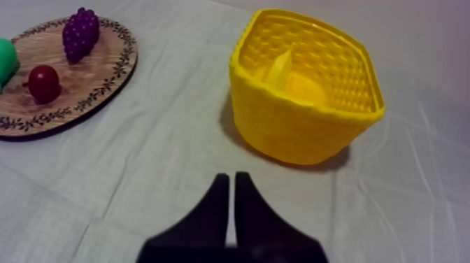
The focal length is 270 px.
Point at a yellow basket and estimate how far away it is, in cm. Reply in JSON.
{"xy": [300, 133], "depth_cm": 27.3}
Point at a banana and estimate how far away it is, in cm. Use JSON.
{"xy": [279, 69], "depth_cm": 40.6}
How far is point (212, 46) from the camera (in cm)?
45.8
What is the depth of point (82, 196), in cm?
24.1
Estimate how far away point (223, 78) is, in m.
0.408
